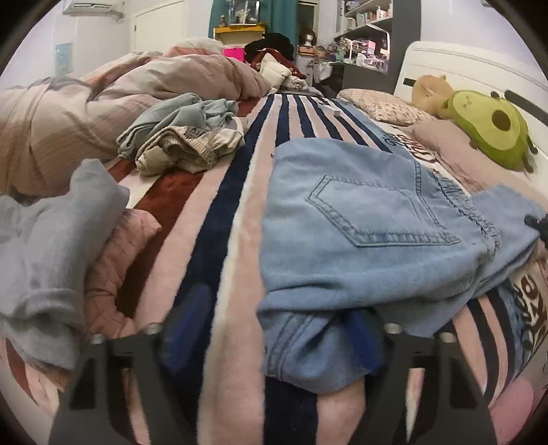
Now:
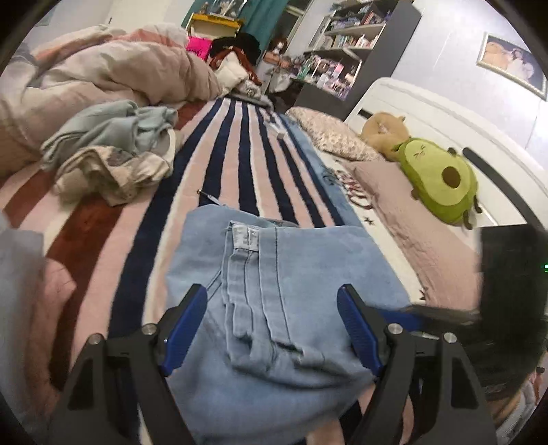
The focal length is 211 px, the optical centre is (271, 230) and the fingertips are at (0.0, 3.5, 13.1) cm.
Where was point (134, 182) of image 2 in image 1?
[212, 149]
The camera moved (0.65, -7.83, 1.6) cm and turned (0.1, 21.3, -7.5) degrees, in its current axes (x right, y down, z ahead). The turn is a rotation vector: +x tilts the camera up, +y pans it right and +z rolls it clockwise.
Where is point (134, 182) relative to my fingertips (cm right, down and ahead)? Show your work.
In image 1: (212, 149)
Lens distortion: large, but it has little effect on this depth
Corrected for the turn = (212, 149) rotated by (-0.1, -21.3, 7.5) degrees = (127, 120)
Parallax in y = 120 - 182 = -62 px
Pixels from centre = 120 - 230 = -110 px
Depth = (focal length * move down - pixels from centre * move ahead) / parallax = (211 * (-7.83) - (-110) * 1.6) / (-62) = (-1652.13 - (-176)) / (-62) = -1476.13 / (-62) = 23.8 cm
Right of the camera ~ -18.8 cm
Down from the camera ~ -6.7 cm
Offset = (right, down, depth) - fingertips = (-18.8, -6.7, 23.8) - (0.0, 3.5, 13.1) = (-18.8, -10.2, 10.7) cm
Would the fingertips close on that exact spot? no
